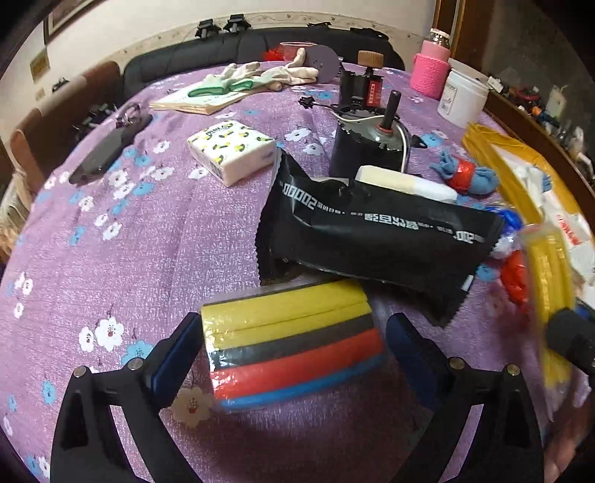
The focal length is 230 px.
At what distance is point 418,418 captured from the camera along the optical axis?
0.279 ft

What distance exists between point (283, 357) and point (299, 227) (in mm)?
55

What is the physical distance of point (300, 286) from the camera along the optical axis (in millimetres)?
110

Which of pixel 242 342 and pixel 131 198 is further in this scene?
pixel 131 198

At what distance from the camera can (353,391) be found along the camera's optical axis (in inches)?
3.79

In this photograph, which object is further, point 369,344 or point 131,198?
point 131,198

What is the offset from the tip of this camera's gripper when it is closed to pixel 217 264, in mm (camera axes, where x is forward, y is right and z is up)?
(4, -48, 26)

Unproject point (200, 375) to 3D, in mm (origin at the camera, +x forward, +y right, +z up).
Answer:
(97, -49, -65)

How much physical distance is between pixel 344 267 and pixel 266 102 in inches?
11.01

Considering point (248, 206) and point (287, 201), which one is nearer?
point (287, 201)

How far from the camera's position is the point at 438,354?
69 millimetres

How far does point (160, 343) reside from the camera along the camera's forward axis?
7.9cm

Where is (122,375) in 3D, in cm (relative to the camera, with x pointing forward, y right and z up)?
(5.5, -6.3, -4.5)

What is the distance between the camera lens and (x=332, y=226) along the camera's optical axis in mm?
93

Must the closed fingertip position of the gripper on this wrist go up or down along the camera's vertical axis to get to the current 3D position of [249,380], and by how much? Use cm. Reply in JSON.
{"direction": "down", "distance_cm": 2.0}

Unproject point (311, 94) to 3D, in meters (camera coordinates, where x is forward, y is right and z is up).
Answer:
(0.299, 0.023, 0.245)

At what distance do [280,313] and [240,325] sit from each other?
1.9 centimetres

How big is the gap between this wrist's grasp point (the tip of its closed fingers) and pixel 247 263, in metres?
0.040

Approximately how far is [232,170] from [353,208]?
0.349ft

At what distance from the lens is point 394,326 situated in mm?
99

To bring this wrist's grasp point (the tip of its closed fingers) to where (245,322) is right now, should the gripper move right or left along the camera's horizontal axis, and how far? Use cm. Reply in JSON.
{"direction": "left", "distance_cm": 2.2}

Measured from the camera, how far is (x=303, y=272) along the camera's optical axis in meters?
0.117

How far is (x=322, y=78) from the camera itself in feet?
1.101

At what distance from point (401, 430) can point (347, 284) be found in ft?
0.287

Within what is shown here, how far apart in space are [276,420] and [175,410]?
5.3cm
